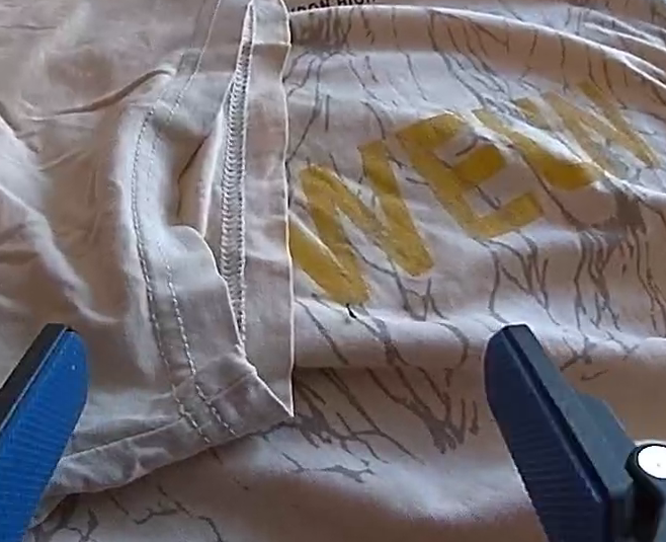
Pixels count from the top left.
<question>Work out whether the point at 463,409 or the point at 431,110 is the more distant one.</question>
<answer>point at 431,110</answer>
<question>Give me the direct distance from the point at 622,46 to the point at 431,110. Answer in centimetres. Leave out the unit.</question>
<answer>10.7</answer>
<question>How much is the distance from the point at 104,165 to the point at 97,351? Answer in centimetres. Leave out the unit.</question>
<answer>4.9</answer>
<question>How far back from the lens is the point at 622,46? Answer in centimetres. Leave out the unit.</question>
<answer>22.9</answer>
